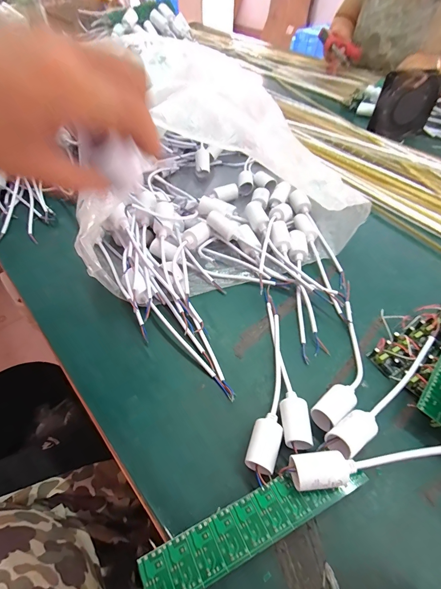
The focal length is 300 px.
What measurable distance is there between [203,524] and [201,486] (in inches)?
1.33

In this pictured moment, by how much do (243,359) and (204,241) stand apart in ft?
0.630

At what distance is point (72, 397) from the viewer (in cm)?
93.7

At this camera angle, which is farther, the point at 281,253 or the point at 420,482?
the point at 281,253

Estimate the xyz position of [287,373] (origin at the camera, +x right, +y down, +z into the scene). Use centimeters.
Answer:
(7.4, 9.1, 33.8)

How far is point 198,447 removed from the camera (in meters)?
0.295

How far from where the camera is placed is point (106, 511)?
394mm

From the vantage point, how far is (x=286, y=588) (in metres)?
0.222

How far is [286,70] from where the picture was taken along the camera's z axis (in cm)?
110.7

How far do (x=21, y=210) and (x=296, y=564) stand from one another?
64.7cm

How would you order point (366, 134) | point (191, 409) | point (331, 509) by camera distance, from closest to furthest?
1. point (331, 509)
2. point (191, 409)
3. point (366, 134)

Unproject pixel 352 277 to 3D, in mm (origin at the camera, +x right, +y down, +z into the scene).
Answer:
(191, -22, 455)

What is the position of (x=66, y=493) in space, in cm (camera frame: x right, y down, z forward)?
(-20.1, 26.0, 36.6)

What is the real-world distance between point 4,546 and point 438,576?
36.2 cm

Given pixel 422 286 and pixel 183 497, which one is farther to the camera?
pixel 422 286

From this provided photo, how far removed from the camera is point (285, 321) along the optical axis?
1.305ft

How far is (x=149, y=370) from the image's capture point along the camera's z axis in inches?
13.42

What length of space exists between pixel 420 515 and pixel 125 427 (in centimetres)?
28.7

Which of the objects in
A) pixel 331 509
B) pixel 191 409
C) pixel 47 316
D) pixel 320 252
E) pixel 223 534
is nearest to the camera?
pixel 223 534

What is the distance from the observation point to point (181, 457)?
289 mm

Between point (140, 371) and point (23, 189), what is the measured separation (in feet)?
1.555

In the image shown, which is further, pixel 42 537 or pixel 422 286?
pixel 422 286

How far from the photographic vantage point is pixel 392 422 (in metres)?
0.317
